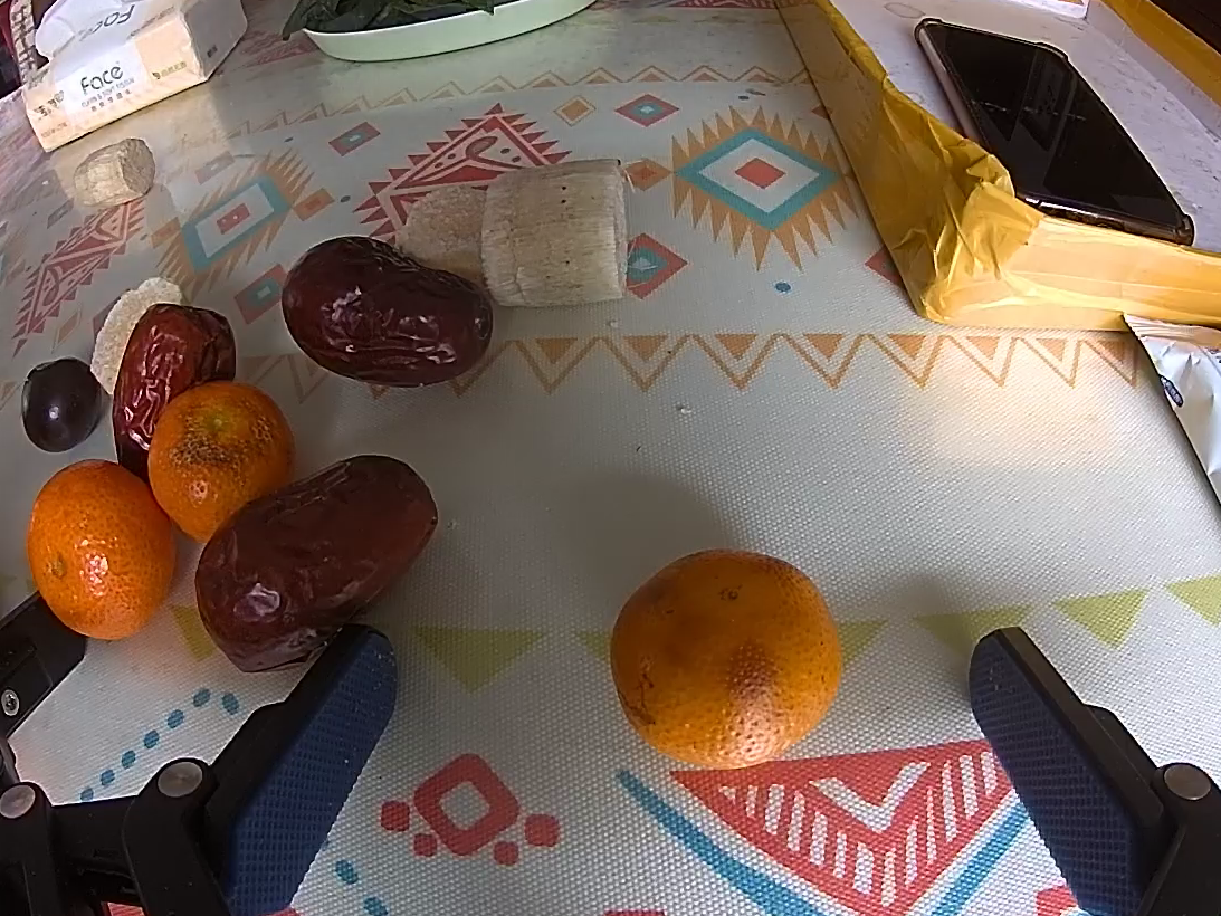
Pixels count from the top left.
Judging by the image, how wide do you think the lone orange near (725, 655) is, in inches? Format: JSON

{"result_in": 1.3}

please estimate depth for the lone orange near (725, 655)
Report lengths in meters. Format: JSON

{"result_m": 0.086}

